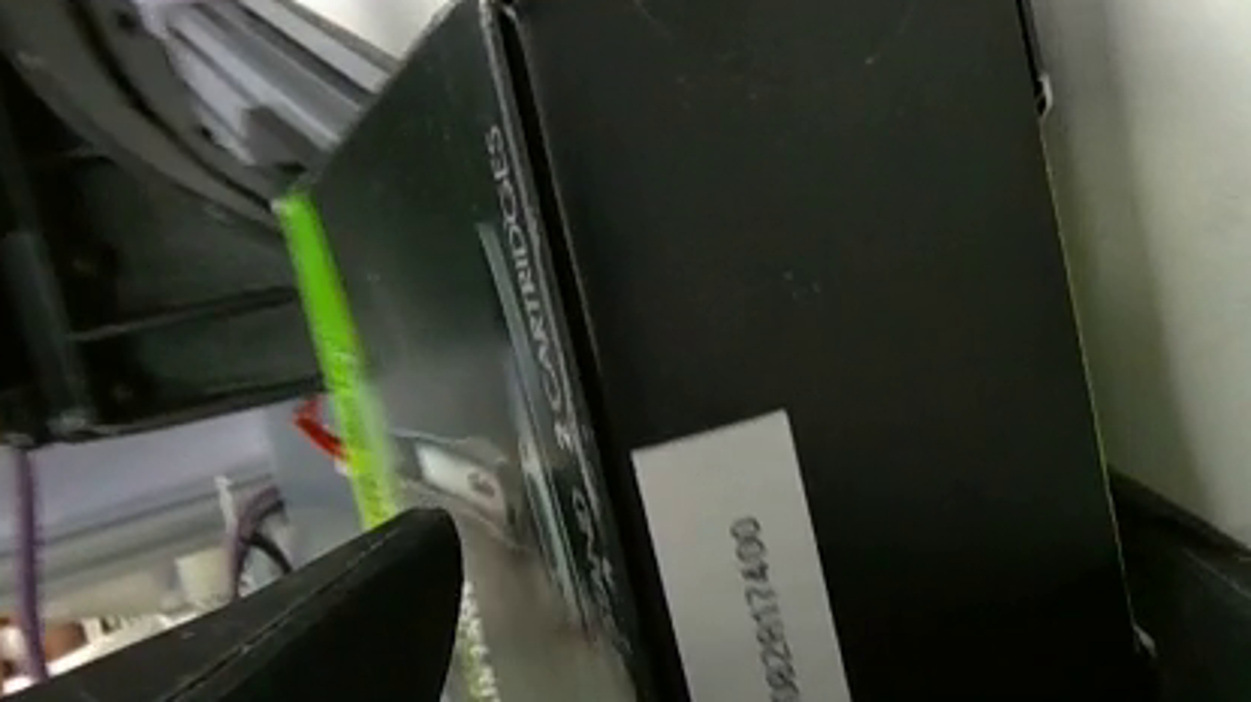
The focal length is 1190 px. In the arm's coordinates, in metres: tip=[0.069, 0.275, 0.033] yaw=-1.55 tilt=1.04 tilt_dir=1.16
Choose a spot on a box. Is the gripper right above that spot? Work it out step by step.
Box: at (682, 269)
Spot straight below the gripper: (763, 522)
Gap right in the image ≈ 0.019 m (as if seen from straight overhead; perspective puts the point's pixel left of the landing spot)
Gap up in the image ≈ 0.047 m
Image right, in the arm's axes = (cos(yaw), sin(yaw)) = (cos(-1.55), sin(-1.55)) = (0.021, -1.000)
Image up, in the arm's axes = (-sin(yaw), cos(yaw)) = (1.000, 0.021)
Move = gap right × image right + gap up × image up = 0.019 × (0.021, -1.000) + 0.047 × (1.000, 0.021) = (0.047, -0.018) m
New position = tip + move = (0.069, 0.275) + (0.047, -0.018) = (0.116, 0.257) m
Length of the move = √(0.047² + (-0.018)²) = 0.050 m
Lined up (within 0.02 m)? 0.050 ≥ 0.02, so no
